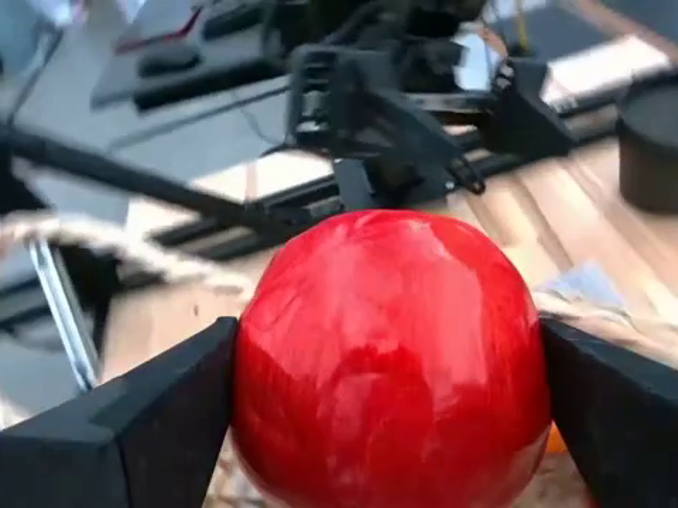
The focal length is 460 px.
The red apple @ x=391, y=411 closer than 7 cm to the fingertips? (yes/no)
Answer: Yes.
